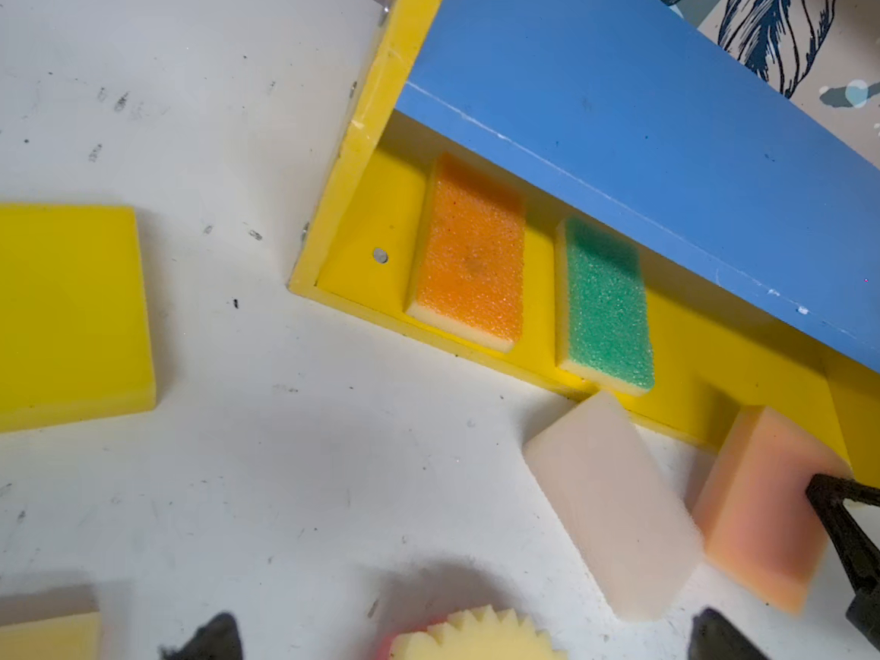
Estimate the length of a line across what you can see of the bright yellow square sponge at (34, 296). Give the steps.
Physical span ~ 8.6 cm
Edge pixels: (34, 204), (34, 427)
Apparent span = 427 - 204 = 223 px
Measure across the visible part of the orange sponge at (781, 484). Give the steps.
Physical span ~ 10.6 cm
Edge pixels: (737, 580), (806, 432)
Apparent span = sqrt((806 - 737)**2 + (580 - 432)**2) = 163 px
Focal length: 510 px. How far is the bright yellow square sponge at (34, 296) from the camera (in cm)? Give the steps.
Depth = focal length * physical span / apparent span = 510 * 8.6 / 223 = 19.7 cm
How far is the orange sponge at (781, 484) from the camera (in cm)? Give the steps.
Depth = focal length * physical span / apparent span = 510 * 10.6 / 163 = 33.2 cm
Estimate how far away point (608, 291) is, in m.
0.365
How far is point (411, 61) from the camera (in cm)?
17.1
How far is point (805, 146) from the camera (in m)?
0.348
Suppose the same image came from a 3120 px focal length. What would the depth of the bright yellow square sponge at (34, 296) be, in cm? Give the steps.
Depth = focal length * physical span / apparent span = 3120 * 8.6 / 223 = 120.3 cm
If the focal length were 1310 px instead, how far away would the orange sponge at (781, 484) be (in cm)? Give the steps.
Depth = focal length * physical span / apparent span = 1310 * 10.6 / 163 = 85.2 cm
